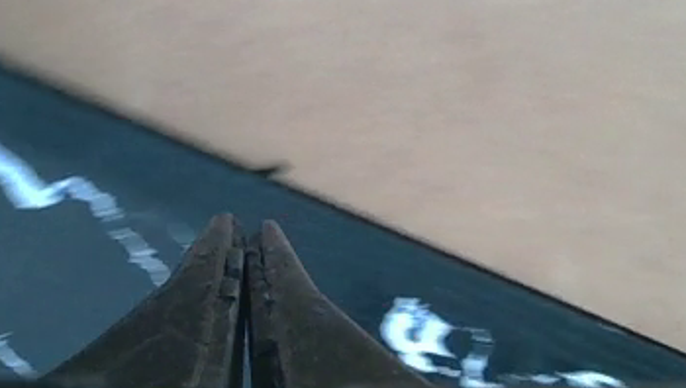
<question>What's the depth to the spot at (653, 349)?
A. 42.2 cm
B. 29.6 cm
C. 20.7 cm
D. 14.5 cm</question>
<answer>B</answer>
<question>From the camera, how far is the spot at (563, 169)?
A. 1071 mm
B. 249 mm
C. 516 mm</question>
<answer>B</answer>
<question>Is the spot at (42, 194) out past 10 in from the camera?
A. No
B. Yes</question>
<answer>A</answer>
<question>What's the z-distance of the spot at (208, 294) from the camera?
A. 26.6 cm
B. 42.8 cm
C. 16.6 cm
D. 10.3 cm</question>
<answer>D</answer>
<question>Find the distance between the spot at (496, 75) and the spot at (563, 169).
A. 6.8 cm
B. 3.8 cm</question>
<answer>B</answer>
